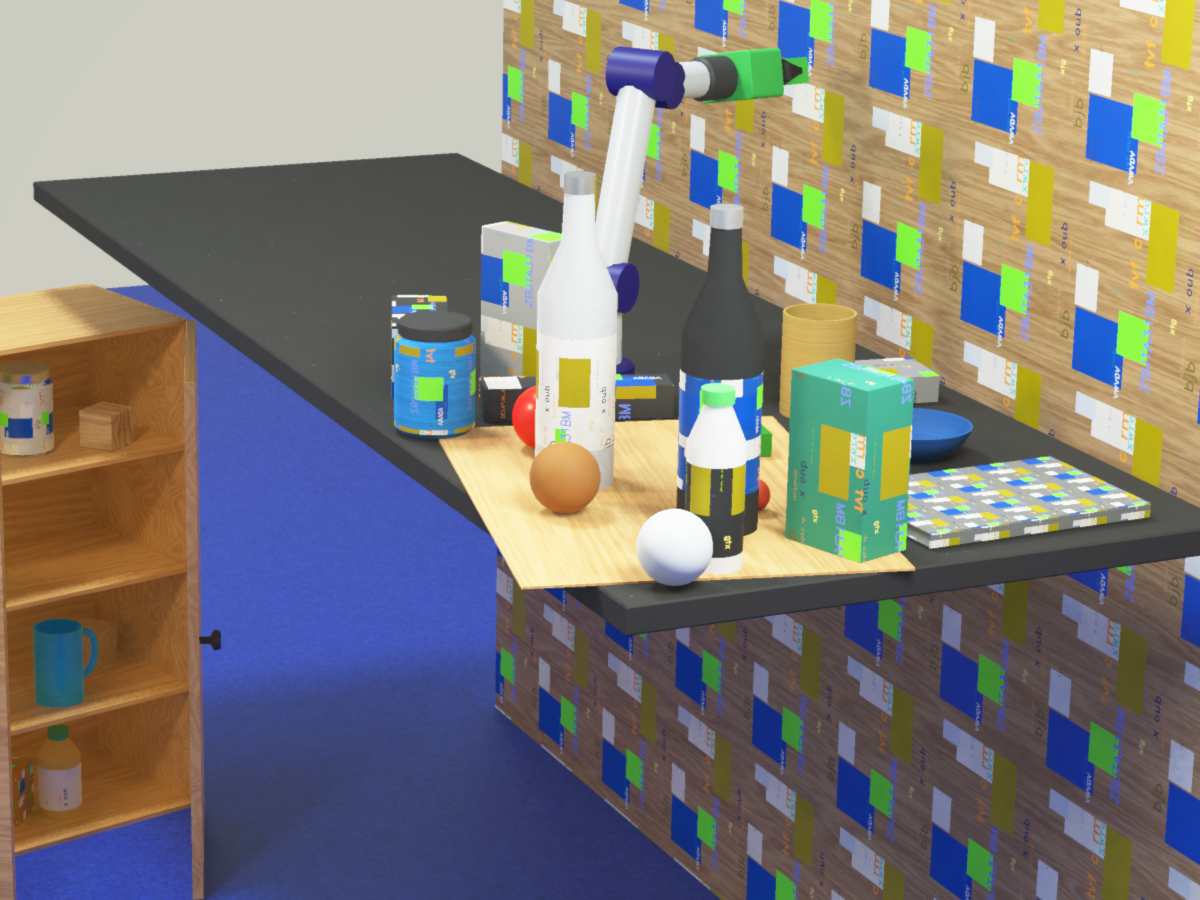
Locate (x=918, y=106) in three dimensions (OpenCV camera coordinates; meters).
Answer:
(0.360, -0.388, 3.554)

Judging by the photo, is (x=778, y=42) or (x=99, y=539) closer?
(x=778, y=42)

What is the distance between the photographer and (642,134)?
10.855ft

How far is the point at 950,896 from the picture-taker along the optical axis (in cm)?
367.1

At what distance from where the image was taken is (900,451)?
9.248ft

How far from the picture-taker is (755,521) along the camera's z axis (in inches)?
114.06

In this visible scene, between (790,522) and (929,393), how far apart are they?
1.700ft

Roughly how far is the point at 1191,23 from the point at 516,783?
1.918 meters

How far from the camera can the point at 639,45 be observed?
4.194 metres

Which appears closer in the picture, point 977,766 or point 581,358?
point 581,358

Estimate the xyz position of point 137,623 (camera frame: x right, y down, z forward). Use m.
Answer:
(-0.666, 0.250, 4.533)

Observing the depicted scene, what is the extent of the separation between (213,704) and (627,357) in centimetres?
160.3

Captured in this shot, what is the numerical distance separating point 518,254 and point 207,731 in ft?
5.528

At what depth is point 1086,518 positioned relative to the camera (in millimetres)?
2934

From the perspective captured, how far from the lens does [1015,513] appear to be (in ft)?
9.592

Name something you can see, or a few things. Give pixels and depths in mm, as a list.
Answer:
- ball (674, 547): 2709 mm
- bottle (718, 476): 2754 mm

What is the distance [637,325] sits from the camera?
3.643 meters

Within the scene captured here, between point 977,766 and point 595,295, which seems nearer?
point 595,295
